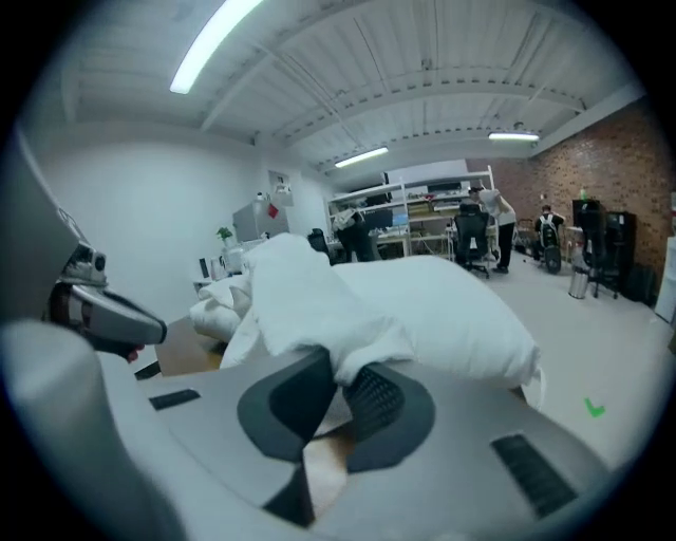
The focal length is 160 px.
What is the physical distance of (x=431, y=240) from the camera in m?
3.321

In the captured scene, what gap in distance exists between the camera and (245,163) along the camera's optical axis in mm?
1933

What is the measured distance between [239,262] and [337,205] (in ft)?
10.913

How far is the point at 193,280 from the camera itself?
4.651 feet

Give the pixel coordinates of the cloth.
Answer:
[307,296]

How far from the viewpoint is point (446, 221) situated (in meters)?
3.087

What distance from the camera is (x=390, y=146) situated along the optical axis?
2952 millimetres

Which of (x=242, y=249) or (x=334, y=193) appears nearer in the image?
(x=242, y=249)

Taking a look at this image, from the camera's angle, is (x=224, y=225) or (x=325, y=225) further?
(x=325, y=225)

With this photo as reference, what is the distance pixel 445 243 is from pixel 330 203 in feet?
9.500

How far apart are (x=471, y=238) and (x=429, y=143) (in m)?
2.335

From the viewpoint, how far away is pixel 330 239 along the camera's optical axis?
377.9cm

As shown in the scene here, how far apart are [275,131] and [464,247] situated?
3.582m

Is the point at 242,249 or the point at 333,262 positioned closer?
the point at 242,249

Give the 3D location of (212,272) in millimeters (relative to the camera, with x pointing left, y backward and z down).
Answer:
(1078, -1130, 23)

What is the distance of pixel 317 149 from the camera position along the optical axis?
2970 mm

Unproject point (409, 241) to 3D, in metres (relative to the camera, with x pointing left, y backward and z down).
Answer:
(-1.359, -2.963, -0.552)

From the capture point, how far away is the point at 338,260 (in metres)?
2.909
